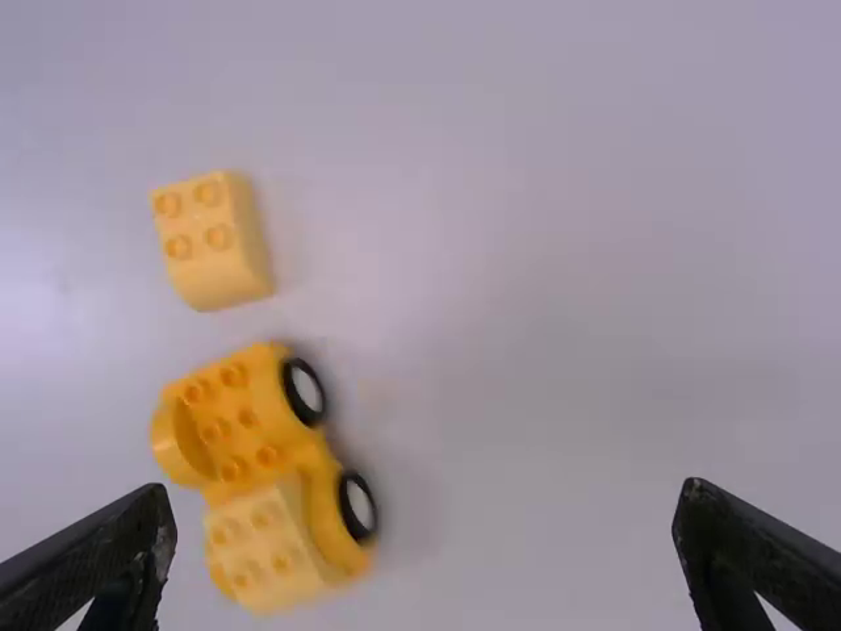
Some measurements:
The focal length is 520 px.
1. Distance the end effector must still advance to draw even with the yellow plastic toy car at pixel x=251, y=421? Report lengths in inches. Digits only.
3.3
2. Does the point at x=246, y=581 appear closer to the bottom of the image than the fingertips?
yes
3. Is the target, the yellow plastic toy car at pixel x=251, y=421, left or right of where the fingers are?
left
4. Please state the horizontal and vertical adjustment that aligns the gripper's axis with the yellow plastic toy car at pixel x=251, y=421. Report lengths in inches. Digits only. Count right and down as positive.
(-2.5, 1.7)
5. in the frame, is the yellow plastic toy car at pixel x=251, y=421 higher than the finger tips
yes
